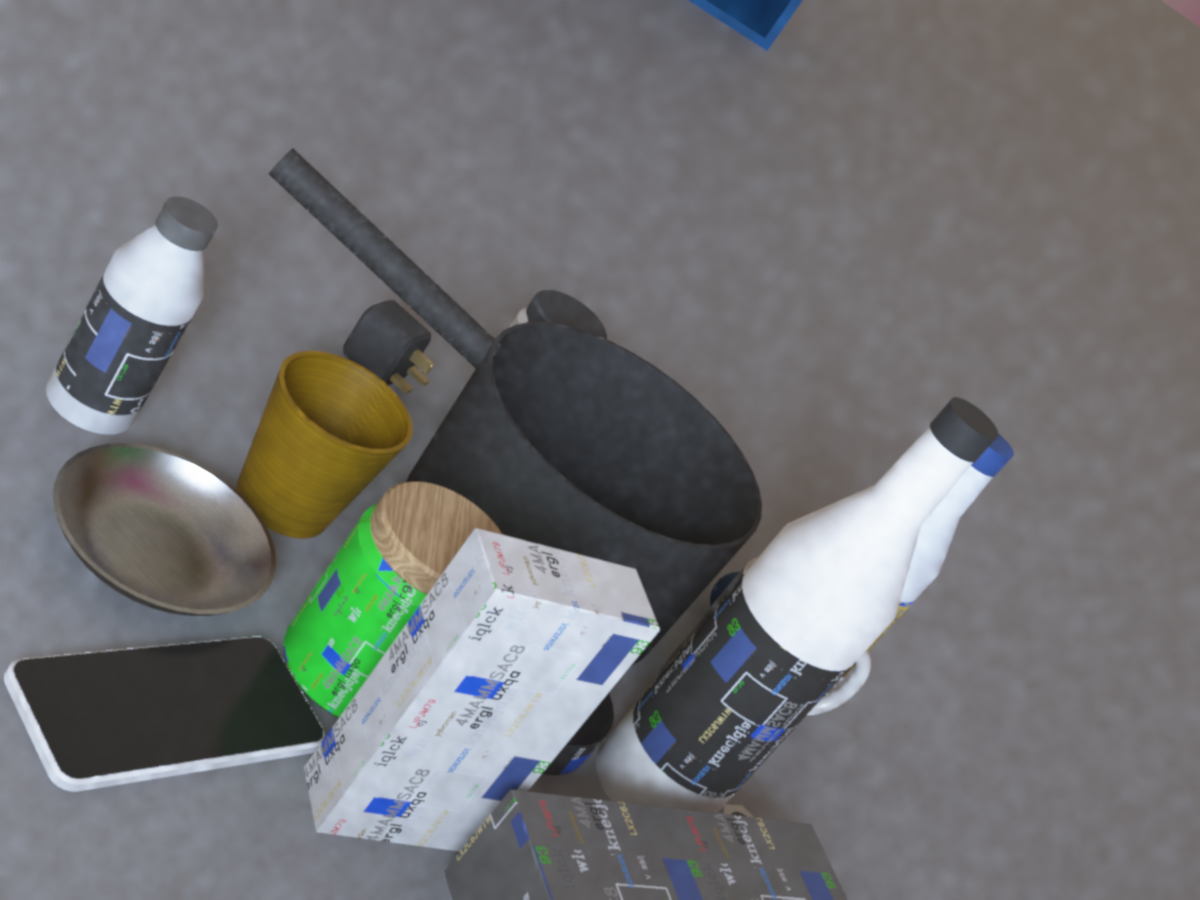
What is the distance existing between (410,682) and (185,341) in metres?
0.38

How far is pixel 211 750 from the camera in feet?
2.71

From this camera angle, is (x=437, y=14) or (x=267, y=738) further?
(x=437, y=14)

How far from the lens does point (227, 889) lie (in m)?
0.78

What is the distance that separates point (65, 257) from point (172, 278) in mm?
193

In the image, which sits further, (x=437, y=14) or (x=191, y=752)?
(x=437, y=14)

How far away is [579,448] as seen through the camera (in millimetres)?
1183

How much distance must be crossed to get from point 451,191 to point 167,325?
56.0 cm

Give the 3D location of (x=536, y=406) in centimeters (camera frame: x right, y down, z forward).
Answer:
(-4.3, -2.9, 115.9)

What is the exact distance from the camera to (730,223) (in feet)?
5.82

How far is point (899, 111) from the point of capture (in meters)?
2.50

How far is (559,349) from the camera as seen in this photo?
1132mm

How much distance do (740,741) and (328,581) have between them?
0.24 meters

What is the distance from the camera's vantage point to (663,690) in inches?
37.65

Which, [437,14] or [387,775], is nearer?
[387,775]

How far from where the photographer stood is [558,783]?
37.87 inches

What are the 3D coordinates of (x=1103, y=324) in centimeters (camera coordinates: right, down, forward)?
(66.2, -16.5, 226.2)
